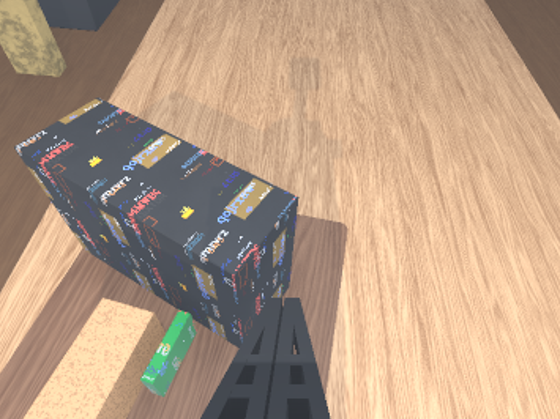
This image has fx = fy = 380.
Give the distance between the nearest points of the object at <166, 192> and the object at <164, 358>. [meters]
0.007

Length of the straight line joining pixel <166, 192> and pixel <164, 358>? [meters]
0.129

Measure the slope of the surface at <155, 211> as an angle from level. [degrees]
0

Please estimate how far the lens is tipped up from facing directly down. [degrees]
39

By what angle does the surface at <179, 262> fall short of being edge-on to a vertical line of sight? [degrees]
0

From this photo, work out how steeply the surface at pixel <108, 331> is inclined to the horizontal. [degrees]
0

